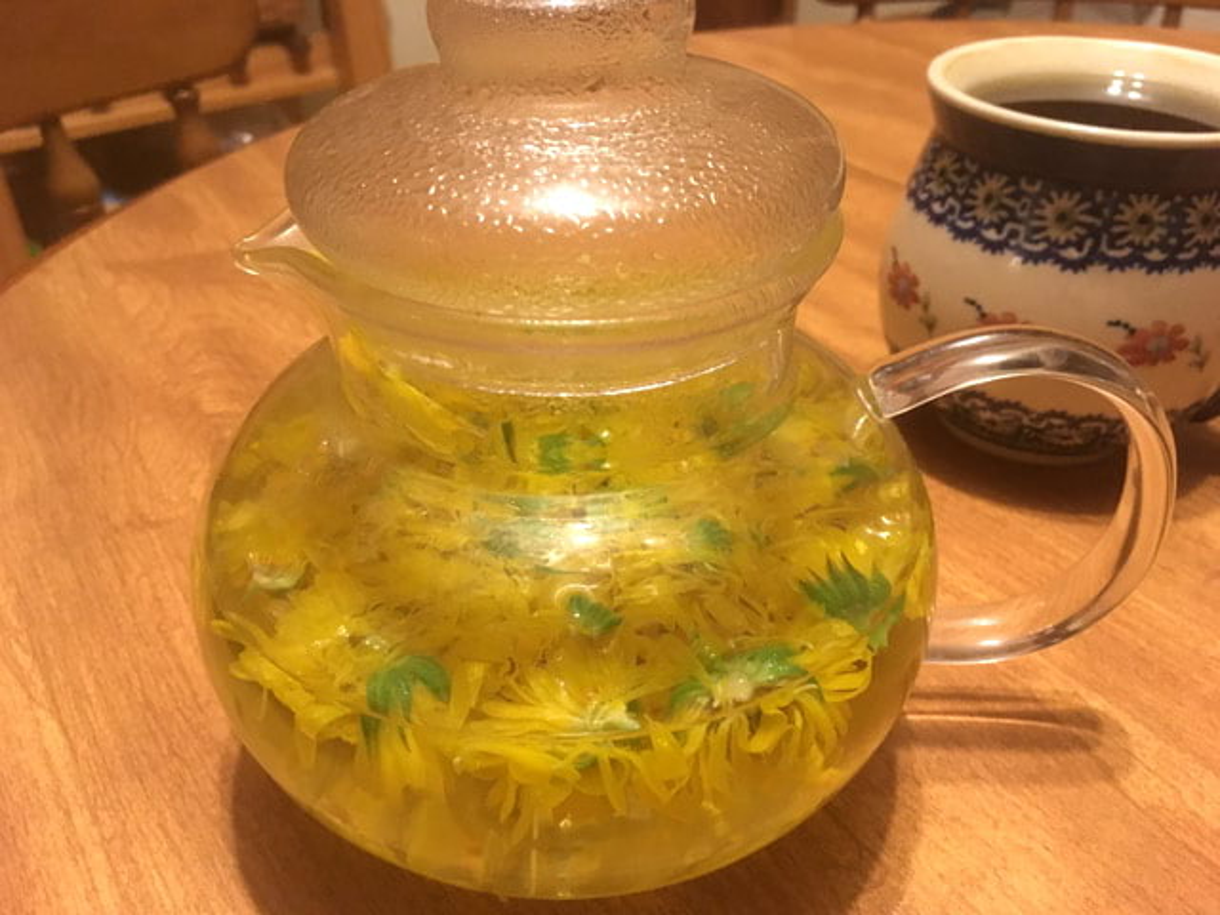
The round glass teapot body at (x=563, y=610) sits 333 millimeters from the camera.
In this image, the depth of the ceramic mug is roughly 441 millimeters.
Looking at the spot at pixel (x=92, y=752) and the spot at pixel (x=450, y=340), the camera sits closer to the spot at pixel (x=450, y=340).
The z-distance from the camera to the teapot spout is 346 millimeters.
